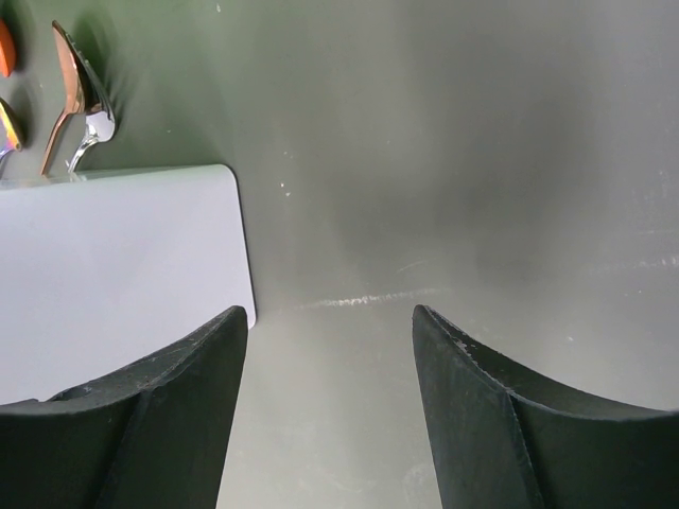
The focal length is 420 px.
> Give me the range from the camera to the point at (416, 175).
[A] 164 millimeters
[B] 94 millimeters
A
> Could you estimate how far the point at (605, 196) is from the camera?
[A] 30 millimeters
[B] 63 millimeters
[C] 135 millimeters
C
> camera to the point at (655, 98) distance pls
[A] 122 millimeters
[B] 71 millimeters
[C] 42 millimeters
[D] 24 millimeters
A
> So how far away from us is the point at (71, 241) in this picture?
[A] 141 millimeters
[B] 86 millimeters
A
> How far apart are the point at (286, 45) and the point at (655, 98) in real space, point to point?
[A] 268 millimeters
[B] 135 millimeters
[C] 34 millimeters
[D] 68 millimeters
B
> What's the distance from my viewpoint to the point at (464, 220)?
[A] 332 millimeters
[B] 160 millimeters
[C] 77 millimeters
B
> Find the real distance, not the image one, between the point at (415, 45) and the point at (71, 241).
[A] 90 millimeters
[B] 140 millimeters
B
> Okay, how far behind the point at (415, 45) does the point at (286, 45) sit?
[A] 25 millimeters
[B] 5 millimeters
[C] 15 millimeters
[D] 8 millimeters
A
